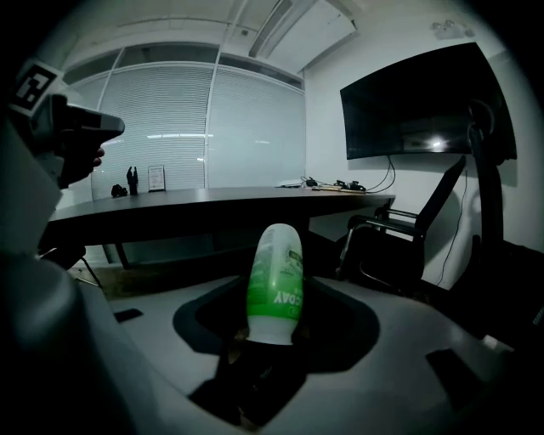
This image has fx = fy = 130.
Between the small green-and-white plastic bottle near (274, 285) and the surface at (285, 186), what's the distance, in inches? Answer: 50.2 inches
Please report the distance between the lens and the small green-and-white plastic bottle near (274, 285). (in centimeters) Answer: 7.8 centimeters
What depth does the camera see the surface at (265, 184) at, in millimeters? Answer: 1508 millimeters
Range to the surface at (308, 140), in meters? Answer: 1.596 meters
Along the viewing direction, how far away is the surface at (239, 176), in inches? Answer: 52.8 inches
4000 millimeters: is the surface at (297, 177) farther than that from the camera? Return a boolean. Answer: False
